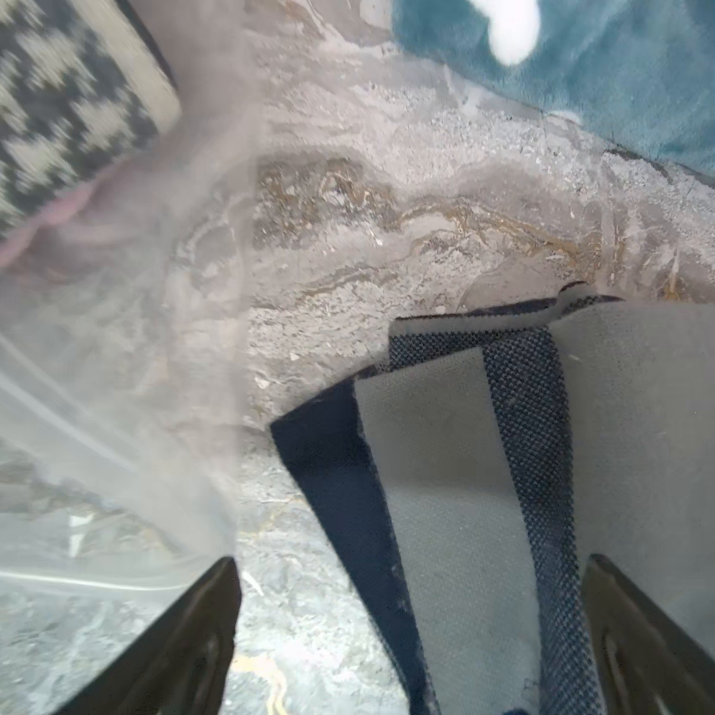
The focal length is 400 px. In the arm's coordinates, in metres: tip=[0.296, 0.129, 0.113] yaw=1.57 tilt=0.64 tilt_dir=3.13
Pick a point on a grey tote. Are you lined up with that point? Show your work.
Grey tote: pixel (670, 434)
Going straight down, the gripper lands at: (418, 504)
Offset right in the image: about 0.091 m
Offset up in the image: about 0.033 m
Image right, in the arm's axes = (cos(yaw), sin(yaw)) = (cos(1.57), sin(1.57)) = (0.001, 1.000)
Image up, in the arm's axes = (-sin(yaw), cos(yaw)) = (-1.000, 0.001)
Move = offset right * image right + offset up * image up = 0.091 * (0.001, 1.000) + 0.033 * (-1.000, 0.001) = (-0.033, 0.091) m
Target = tip + move = (0.296, 0.129) + (-0.033, 0.091) = (0.263, 0.220) m
Length of the move = sqrt((-0.033)^2 + 0.091^2) = 0.097 m
Lined up (within 0.02 m)? 0.097 >= 0.02, so no
